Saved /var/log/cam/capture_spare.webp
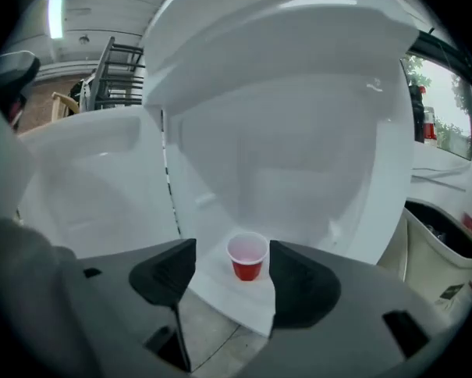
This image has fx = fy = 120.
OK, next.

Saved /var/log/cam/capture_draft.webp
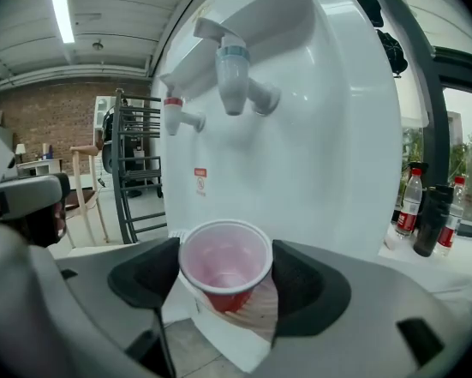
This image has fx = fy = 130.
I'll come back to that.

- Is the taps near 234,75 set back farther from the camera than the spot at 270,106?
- nope
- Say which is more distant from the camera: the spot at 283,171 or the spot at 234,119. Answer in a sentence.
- Of the spot at 283,171 and the spot at 234,119, the one with the larger depth is the spot at 234,119.
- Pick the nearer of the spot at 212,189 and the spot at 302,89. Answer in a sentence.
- Of the spot at 212,189 and the spot at 302,89, the shallower in depth is the spot at 302,89.
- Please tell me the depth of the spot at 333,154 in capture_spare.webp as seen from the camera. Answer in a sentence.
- Relative to the camera, the spot at 333,154 in capture_spare.webp sits at a depth of 24.7 centimeters.
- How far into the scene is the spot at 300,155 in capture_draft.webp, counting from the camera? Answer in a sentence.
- The spot at 300,155 in capture_draft.webp appears at a camera distance of 9.3 centimeters.
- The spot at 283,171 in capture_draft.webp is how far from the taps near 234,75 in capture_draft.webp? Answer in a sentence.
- Taking depth into account, the taps near 234,75 in capture_draft.webp and the spot at 283,171 in capture_draft.webp are 8.2 centimeters apart.
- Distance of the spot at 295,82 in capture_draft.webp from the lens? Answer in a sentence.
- The distance from the camera to the spot at 295,82 in capture_draft.webp comes out to 7.9 centimeters.
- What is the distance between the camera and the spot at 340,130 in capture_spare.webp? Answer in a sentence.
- The spot at 340,130 in capture_spare.webp appears at a camera distance of 22.1 centimeters.
